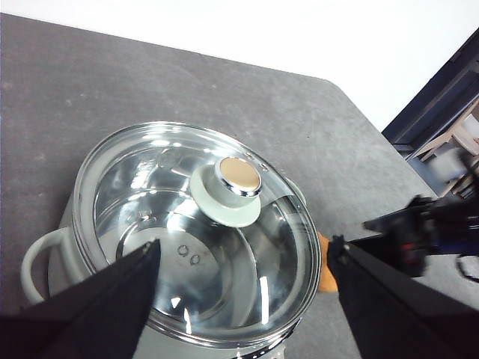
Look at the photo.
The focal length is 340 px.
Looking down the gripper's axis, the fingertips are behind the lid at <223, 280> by 22 cm.
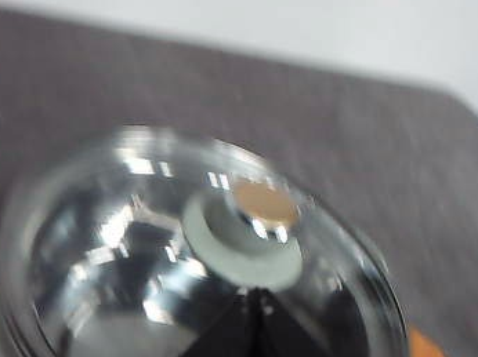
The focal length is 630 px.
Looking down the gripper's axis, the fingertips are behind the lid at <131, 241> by 26 cm.
